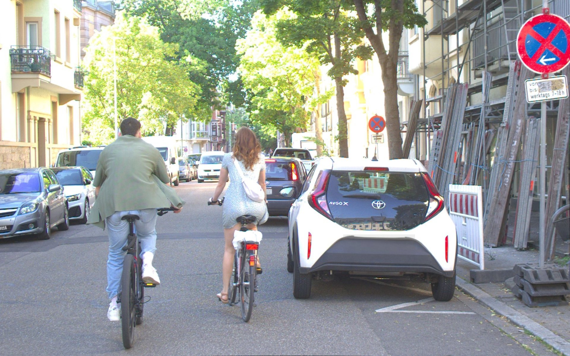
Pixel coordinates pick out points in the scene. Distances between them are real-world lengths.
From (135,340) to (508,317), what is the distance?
381 cm

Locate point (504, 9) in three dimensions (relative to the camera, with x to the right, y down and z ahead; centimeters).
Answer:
(551, -407, 2536)

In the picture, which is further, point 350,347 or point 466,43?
point 466,43

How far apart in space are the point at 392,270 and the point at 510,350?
2077mm

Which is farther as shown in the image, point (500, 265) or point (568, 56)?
point (500, 265)

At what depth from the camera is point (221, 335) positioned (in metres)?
8.99

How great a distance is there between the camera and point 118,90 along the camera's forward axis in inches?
2648

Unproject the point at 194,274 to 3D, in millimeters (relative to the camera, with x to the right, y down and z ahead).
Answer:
(-1168, 1315, 13421)

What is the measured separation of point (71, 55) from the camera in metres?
40.7

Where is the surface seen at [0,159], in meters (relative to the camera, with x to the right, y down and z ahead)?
(-9.16, -0.49, 32.96)

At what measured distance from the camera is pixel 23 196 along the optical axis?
20054 mm

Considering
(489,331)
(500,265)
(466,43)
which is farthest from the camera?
(466,43)

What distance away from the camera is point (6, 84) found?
34186mm

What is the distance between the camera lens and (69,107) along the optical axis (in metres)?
45.0

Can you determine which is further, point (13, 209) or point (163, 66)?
point (163, 66)

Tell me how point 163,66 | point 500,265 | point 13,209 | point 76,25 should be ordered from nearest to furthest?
point 500,265
point 13,209
point 76,25
point 163,66

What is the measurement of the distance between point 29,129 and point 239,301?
29.5 metres

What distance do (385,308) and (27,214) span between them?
1049 centimetres

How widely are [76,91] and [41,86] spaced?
21.5 feet

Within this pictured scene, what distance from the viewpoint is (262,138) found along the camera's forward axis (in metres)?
9.74

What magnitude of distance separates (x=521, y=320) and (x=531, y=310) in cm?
69

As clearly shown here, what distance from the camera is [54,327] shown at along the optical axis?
9.53 metres

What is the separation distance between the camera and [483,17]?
26.6m
